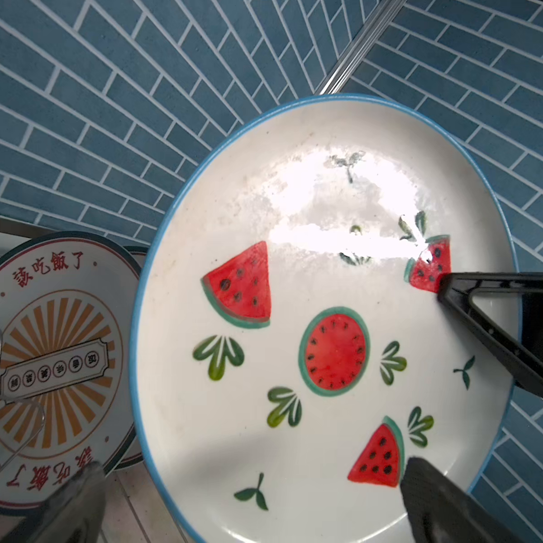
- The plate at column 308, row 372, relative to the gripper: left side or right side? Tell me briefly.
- Hmm, right.
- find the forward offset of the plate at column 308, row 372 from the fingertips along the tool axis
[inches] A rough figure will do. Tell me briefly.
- About 2 in, forward only.
